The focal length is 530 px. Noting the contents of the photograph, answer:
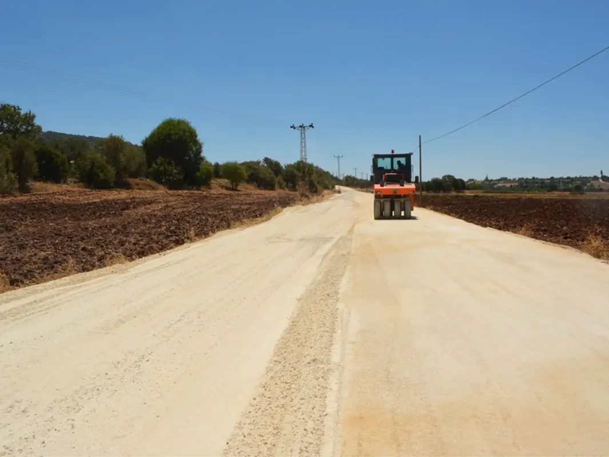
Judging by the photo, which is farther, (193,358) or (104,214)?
(104,214)

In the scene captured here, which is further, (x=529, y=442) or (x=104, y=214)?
(x=104, y=214)

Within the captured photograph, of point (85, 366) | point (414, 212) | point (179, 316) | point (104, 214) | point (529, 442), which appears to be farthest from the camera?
point (414, 212)

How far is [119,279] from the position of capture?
38.3ft

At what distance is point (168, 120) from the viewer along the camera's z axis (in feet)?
255

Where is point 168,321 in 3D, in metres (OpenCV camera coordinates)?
(-2.10, 1.44, 8.20)

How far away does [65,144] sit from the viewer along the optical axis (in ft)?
241

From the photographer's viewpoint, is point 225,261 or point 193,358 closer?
point 193,358

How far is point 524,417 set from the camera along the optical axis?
490 centimetres

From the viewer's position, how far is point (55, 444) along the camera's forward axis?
14.8 feet

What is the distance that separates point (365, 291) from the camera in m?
10.4

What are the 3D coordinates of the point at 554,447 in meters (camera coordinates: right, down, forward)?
(2.07, 1.81, 4.39)

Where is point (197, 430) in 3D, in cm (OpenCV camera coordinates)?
(-96, 181, 477)

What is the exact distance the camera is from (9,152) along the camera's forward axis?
42.0 metres

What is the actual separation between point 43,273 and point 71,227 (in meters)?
10.8

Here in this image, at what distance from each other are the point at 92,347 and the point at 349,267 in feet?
24.3

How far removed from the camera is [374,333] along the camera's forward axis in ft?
24.8

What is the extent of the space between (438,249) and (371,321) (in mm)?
7927

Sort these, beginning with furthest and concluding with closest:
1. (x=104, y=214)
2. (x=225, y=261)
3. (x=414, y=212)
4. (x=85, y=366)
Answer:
1. (x=414, y=212)
2. (x=104, y=214)
3. (x=225, y=261)
4. (x=85, y=366)

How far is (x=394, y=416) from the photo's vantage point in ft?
16.4

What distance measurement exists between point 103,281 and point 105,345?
465 cm

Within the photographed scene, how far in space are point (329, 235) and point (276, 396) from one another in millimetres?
15619

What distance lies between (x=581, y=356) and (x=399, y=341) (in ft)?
7.18
